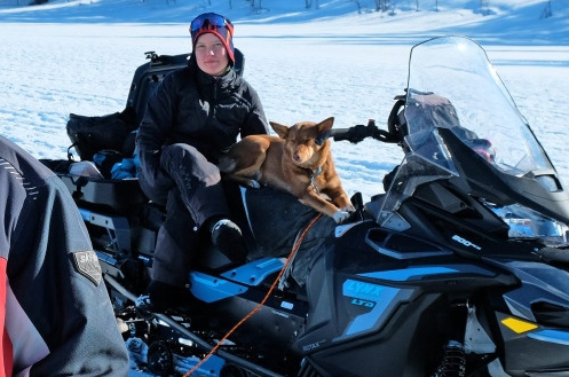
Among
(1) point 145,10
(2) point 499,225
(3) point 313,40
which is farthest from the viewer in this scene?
(1) point 145,10

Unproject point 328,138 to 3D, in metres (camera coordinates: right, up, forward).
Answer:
(0.18, 0.22, 4.06)

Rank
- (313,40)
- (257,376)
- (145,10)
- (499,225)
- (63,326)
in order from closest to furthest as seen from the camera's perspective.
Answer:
(63,326)
(499,225)
(257,376)
(313,40)
(145,10)

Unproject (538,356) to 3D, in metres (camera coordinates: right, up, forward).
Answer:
(0.82, -0.55, 3.24)

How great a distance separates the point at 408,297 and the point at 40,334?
2.10 m

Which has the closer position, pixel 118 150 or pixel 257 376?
pixel 257 376

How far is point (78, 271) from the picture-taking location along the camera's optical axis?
1583mm

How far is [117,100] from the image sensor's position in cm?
1102

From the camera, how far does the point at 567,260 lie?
10.6 ft

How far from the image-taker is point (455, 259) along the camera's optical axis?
3.36 meters

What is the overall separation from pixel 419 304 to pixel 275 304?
37.2 inches

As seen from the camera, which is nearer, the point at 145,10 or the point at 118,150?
the point at 118,150

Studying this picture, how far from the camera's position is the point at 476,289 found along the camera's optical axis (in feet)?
10.9

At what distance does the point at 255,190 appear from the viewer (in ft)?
14.6

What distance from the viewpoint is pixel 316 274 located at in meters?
3.87

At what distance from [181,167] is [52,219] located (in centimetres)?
290

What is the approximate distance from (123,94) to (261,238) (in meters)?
7.59

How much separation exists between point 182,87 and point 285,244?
1.16 m

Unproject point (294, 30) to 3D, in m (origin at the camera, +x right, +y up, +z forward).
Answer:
(0.29, 4.91, 28.20)

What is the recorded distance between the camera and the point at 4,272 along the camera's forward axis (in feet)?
4.87

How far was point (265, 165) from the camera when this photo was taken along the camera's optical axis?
442 centimetres

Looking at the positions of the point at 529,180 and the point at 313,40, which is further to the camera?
the point at 313,40

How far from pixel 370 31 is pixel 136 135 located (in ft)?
76.1
